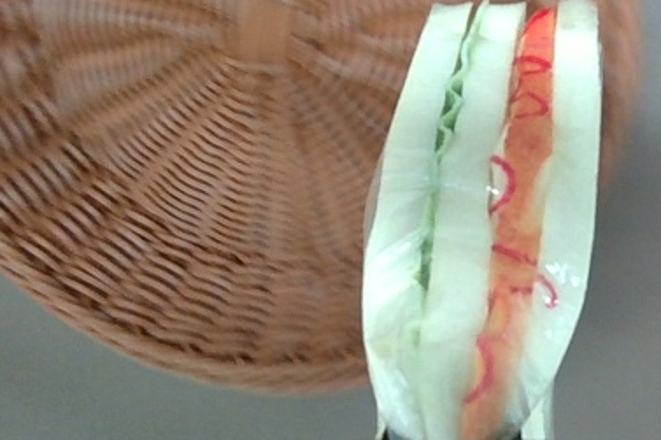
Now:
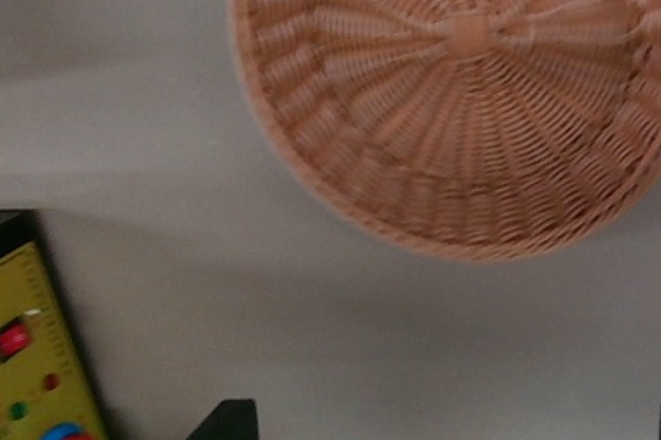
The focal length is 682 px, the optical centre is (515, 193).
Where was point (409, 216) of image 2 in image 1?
[76, 264]
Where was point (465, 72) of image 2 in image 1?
[244, 83]
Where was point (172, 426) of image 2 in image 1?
out of view
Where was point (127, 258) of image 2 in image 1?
out of view
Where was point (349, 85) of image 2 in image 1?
[61, 33]
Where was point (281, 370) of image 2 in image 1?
out of view
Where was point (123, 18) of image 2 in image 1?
out of view
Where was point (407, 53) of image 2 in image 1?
[166, 20]
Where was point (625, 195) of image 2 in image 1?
hidden
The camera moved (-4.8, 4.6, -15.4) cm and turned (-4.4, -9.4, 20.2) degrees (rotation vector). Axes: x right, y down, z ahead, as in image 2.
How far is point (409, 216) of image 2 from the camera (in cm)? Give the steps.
Same point in image 1: (76, 264)
Lens distortion: small
With the camera's turn undone = (76, 264) rotated by (4.4, 9.4, -20.2) degrees = (259, 324)
Disparity in x = 259 − 409 = -150 px
Pixels from centre = 259 − 515 = -256 px
Depth = (focal length × move right − pixels from centre × move ahead) ÷ disparity = (682 × (-4.8) − (-256) × (-15.4)) ÷ (-150) = (-3273.6 − 3942.4) ÷ (-150) = -7216 ÷ (-150) = 48.1 cm
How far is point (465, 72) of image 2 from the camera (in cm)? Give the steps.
Same point in image 1: (244, 83)
Lens distortion: small
With the camera's turn undone = (244, 83) rotated by (4.4, 9.4, -20.2) degrees = (334, 115)
Disparity in x = 334 − 465 = -131 px
Pixels from centre = 334 − 515 = -181 px
Depth = (focal length × move right − pixels from centre × move ahead) ÷ disparity = (682 × (-4.8) − (-181) × (-15.4)) ÷ (-131) = (-3273.6 − 2787.4) ÷ (-131) = -6061 ÷ (-131) = 46.3 cm
